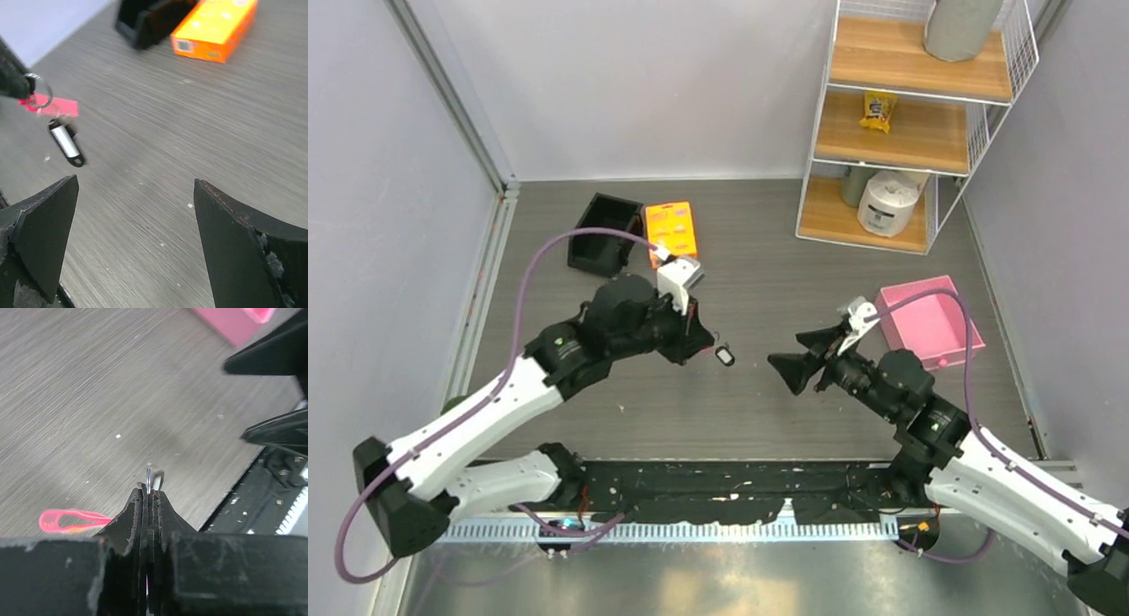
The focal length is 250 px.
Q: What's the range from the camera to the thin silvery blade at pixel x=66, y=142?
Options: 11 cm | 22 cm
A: 22 cm
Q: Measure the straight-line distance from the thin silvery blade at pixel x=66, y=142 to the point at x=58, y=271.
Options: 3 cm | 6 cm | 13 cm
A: 13 cm
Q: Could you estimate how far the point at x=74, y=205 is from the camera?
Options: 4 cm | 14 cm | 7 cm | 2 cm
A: 14 cm
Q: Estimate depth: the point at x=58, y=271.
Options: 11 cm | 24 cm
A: 11 cm
